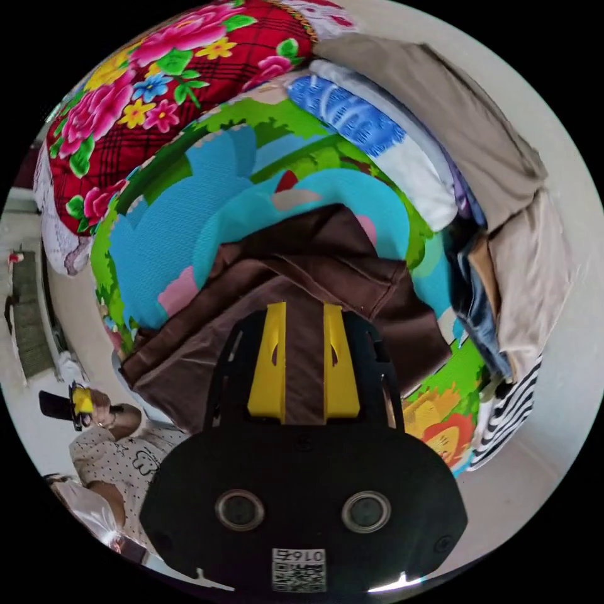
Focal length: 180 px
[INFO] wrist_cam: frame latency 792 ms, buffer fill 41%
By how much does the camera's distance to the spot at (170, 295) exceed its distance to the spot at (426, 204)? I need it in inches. 2.1 inches
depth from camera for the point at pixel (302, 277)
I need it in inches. 11.9 inches
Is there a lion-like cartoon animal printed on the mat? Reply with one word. Yes
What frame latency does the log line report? The log line reports a frame latency of 792 ms.
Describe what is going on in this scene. A black and yellow gripper is held over a dark brown piece of fabric lying on a colourful cartoon mat. Folded clothes are stacked along the right side, and a bright floral fabric item sits at the upper left. At the lower left, a person in a pale spotted top is holding up another black and yellow device.
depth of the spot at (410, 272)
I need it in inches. 13.2 inches
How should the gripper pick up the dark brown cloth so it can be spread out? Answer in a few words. Pinch an edge and lift gently.
